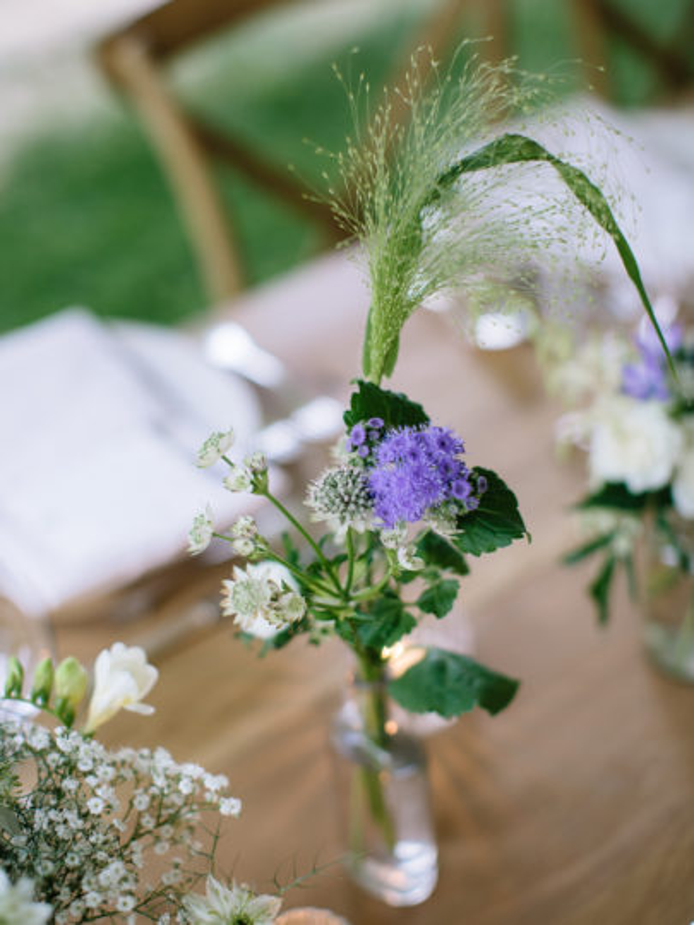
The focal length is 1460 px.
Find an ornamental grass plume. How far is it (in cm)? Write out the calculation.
Location: (458, 197)
Opposite edges: (369, 273), (547, 95)
Apparent span = √((547 − 369)² + (273 − 95)²) = 252 px
Real span ≈ 10.9 cm
Depth = focal length × real span ÷ apparent span = 1460 × 10.9 ÷ 252 = 63.2 cm
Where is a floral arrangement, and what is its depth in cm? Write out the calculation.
Location: (389, 437)
Opposite edges: (362, 883), (472, 67)
Apparent span = √((472 − 362)² + (883 − 67)²) = 823 px
Real span ≈ 35.7 cm
Depth = focal length × real span ÷ apparent span = 1460 × 35.7 ÷ 823 = 63.3 cm
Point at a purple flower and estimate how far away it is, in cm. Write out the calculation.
Location: (418, 473)
Opposite edges: (374, 501), (463, 446)
Apparent span = √((463 − 374)² + (501 − 446)²) = 105 px
Real span ≈ 4.3 cm
Depth = focal length × real span ÷ apparent span = 1460 × 4.3 ÷ 105 = 59.8 cm
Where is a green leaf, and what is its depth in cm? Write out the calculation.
Location: (574, 185)
Opposite edges: (490, 143), (676, 372)
Apparent span = √((676 − 490)² + (372 − 143)²) = 295 px
Real span ≈ 12.6 cm
Depth = focal length × real span ÷ apparent span = 1460 × 12.6 ÷ 295 = 62.4 cm
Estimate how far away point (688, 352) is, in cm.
90.0
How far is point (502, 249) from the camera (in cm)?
62.9
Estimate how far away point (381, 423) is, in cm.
61.9
